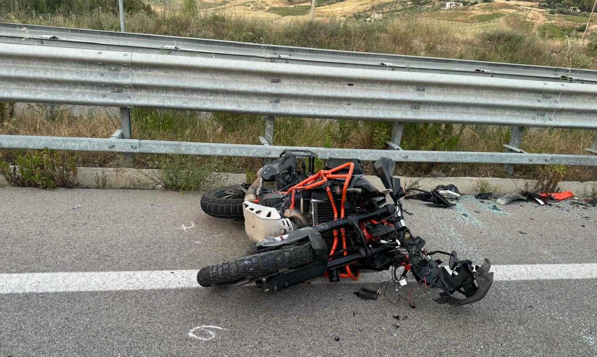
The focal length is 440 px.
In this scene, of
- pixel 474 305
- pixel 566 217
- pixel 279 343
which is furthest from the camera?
pixel 566 217

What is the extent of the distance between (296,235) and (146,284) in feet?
3.38

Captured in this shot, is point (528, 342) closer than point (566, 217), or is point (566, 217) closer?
point (528, 342)

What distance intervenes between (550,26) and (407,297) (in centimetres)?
2080

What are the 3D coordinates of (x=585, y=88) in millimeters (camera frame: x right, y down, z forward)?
(3470, -1083, 5258)

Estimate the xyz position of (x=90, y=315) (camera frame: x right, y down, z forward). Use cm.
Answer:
(-119, 78, 248)

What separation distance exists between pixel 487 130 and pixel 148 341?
5428 millimetres

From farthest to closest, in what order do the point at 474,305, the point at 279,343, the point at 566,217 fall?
the point at 566,217, the point at 474,305, the point at 279,343

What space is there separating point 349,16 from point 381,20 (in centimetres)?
122

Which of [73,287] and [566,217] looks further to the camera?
[566,217]

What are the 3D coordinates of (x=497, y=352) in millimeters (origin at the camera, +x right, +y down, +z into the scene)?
(1132, 992, 2479)

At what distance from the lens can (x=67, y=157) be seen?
4352 mm

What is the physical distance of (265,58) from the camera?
10.4 m

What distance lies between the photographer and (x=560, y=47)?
1653 cm

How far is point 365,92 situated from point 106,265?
3.17m

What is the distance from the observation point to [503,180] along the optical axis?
5.29m

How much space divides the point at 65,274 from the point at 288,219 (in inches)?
59.3

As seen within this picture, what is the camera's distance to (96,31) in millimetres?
10883

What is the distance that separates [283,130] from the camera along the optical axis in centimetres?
528

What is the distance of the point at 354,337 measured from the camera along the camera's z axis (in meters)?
2.51

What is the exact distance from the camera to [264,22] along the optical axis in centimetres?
1486

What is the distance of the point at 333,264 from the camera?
9.39 feet

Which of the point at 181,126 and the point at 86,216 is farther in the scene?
the point at 181,126
